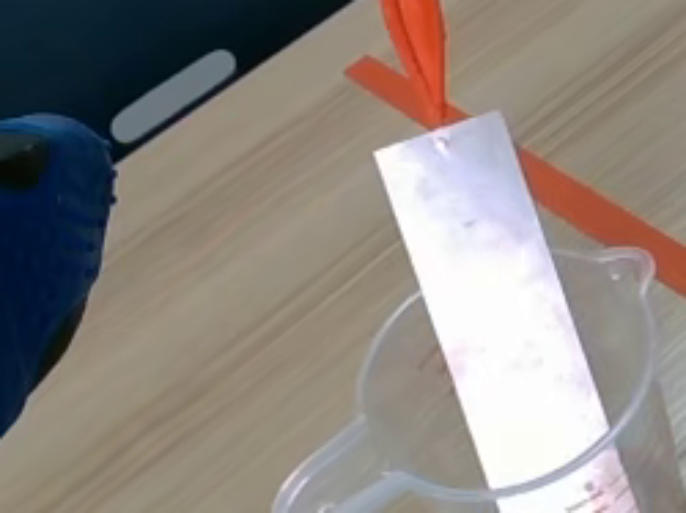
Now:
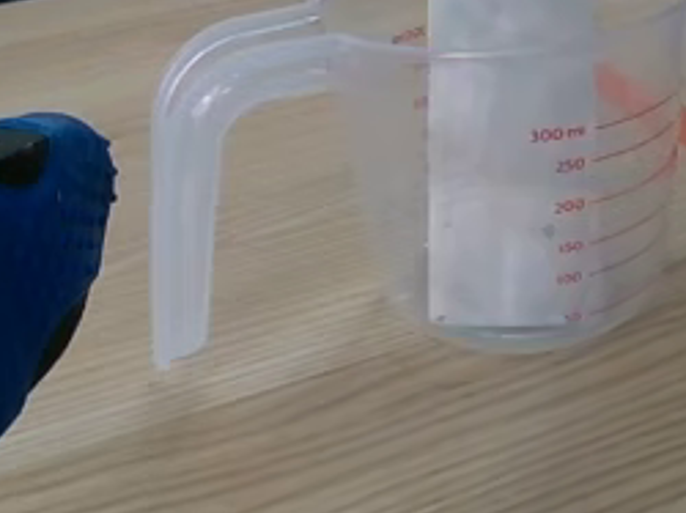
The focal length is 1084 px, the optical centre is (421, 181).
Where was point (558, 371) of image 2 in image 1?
out of view
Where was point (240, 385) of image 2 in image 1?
out of view
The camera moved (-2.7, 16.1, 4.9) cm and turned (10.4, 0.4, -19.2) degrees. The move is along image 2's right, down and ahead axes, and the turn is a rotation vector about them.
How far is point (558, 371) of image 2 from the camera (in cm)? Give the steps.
Same point in image 1: out of view, so can't triangulate
Estimated depth ≈ 26.8 cm
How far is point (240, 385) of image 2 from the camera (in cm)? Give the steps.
Same point in image 1: out of view, so can't triangulate
Estimated depth ≈ 27.4 cm
